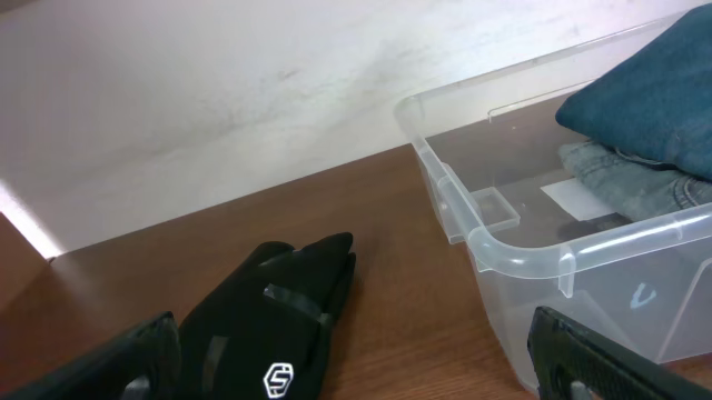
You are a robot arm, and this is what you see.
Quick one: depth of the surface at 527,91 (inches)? The estimated depth of the surface at 527,91 from the camera is 14.7in.
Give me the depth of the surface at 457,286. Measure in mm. The camera is separated from the surface at 457,286 by 322mm.
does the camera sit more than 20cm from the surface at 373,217 Yes.
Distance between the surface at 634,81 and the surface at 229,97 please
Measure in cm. Measured point to point, the surface at 634,81 and the surface at 229,97 are 51.0cm apart.
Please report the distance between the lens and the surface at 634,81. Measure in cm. The distance between the lens and the surface at 634,81 is 32.3cm.
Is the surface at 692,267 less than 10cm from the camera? No.
